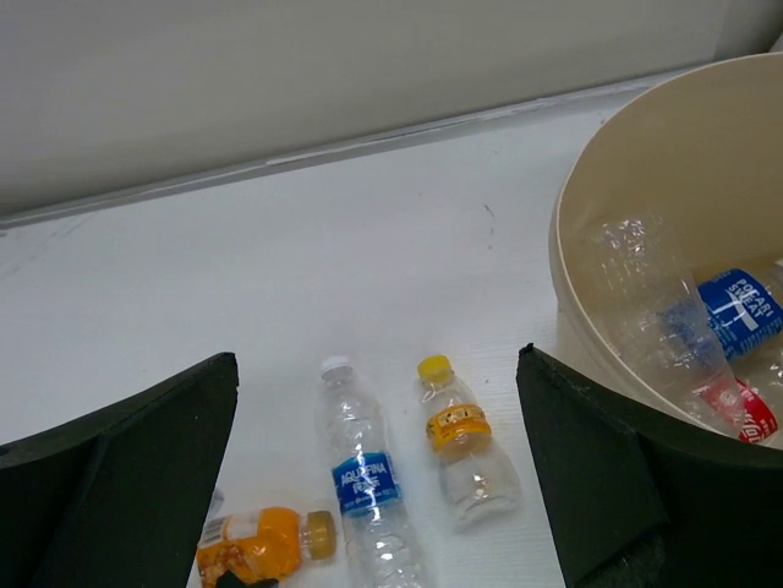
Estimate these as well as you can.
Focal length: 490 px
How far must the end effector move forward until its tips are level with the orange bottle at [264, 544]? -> ~2.3 cm
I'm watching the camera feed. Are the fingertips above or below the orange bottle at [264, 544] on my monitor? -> Above
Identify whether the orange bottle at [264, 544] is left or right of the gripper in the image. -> Left
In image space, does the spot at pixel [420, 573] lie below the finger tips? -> Yes
